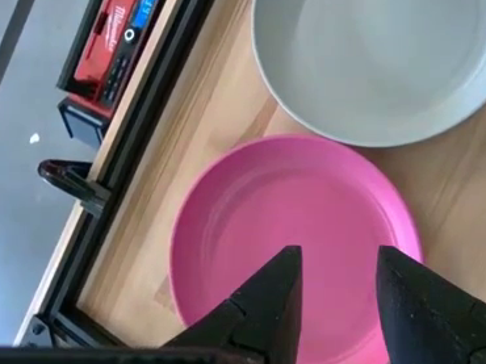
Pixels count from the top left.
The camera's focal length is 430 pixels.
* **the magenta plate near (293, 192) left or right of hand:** Left
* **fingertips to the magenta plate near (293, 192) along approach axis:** 21.9 cm
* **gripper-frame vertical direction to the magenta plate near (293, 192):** Down
